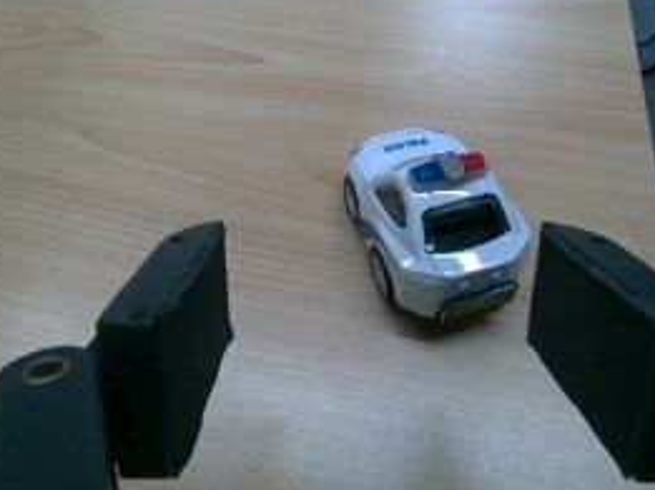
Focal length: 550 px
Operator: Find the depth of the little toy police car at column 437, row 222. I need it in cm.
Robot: 14.5
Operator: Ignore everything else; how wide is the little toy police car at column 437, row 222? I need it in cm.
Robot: 4.1
